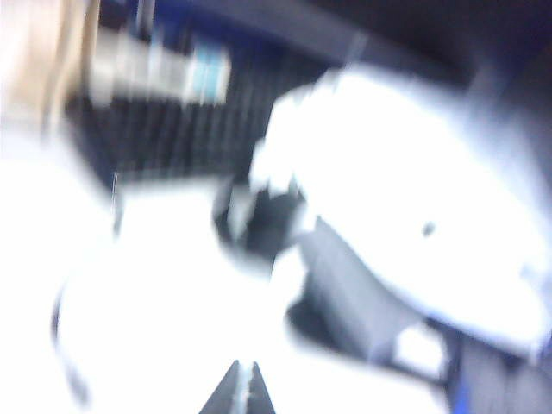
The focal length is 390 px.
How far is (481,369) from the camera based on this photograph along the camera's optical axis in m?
0.358

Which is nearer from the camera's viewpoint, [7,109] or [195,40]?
[7,109]

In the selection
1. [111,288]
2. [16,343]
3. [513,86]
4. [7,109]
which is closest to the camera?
[16,343]

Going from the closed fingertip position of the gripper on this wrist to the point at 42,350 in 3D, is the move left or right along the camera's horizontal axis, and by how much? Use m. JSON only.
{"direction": "left", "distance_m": 0.138}

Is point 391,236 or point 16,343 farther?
point 391,236

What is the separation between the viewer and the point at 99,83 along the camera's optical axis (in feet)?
1.270

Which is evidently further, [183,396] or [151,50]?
[151,50]

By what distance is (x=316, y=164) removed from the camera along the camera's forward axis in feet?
1.236

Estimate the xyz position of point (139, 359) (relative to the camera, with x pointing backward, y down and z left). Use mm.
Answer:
(-264, 102, 97)

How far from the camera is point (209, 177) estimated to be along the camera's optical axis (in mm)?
392

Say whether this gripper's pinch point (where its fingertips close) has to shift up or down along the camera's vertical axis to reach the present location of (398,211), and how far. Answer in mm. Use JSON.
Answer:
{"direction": "up", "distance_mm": 35}

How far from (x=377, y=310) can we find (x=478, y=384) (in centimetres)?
14.1

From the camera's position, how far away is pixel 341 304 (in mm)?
290

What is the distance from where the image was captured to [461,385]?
35.2 centimetres

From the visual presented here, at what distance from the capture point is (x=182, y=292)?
12.29 inches

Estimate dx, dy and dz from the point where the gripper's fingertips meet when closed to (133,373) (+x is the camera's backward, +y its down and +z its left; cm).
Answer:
(-16.2, 7.0, 8.8)

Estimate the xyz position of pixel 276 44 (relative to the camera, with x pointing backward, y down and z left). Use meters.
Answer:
(-0.603, -0.251, 0.011)

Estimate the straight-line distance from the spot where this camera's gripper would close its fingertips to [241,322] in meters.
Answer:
0.232

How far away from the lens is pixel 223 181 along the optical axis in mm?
406

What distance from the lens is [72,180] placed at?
1.109ft

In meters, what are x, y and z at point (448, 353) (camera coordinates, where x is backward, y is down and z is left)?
(-0.369, 0.136, -0.155)

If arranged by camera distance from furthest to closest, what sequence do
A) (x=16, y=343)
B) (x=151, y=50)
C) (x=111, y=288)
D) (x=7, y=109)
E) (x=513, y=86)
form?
1. (x=513, y=86)
2. (x=151, y=50)
3. (x=7, y=109)
4. (x=111, y=288)
5. (x=16, y=343)

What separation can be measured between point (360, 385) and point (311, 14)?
1.371 ft

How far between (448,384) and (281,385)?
16.2 centimetres

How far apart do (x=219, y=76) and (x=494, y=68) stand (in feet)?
1.423

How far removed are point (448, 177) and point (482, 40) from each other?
0.307 meters

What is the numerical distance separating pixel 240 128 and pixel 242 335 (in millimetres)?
232
